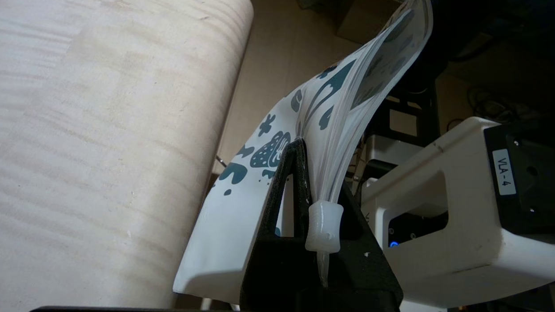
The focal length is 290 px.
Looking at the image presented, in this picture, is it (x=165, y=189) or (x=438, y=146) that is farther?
(x=438, y=146)

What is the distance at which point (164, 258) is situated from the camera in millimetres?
197

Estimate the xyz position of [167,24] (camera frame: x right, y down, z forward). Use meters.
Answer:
(-0.103, -0.124, 0.274)

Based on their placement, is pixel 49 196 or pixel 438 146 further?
pixel 438 146

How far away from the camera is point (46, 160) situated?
7.70 inches

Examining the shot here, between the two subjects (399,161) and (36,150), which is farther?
(399,161)

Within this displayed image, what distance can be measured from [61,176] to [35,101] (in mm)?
65

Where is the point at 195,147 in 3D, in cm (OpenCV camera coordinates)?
(-6.7, -0.7, 23.6)

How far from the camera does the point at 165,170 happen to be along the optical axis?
0.708 ft

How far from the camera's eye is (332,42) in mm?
1492

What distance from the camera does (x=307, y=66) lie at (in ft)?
4.54

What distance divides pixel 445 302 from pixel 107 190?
40.3 centimetres

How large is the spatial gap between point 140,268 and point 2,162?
4.47 inches

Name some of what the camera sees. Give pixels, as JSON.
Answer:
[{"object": "pouch", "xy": [244, 191]}]

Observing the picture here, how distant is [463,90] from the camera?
5.301 feet

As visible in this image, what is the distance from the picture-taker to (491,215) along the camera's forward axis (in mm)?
218

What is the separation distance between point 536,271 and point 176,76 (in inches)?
12.73

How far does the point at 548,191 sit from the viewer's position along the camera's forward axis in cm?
21.0
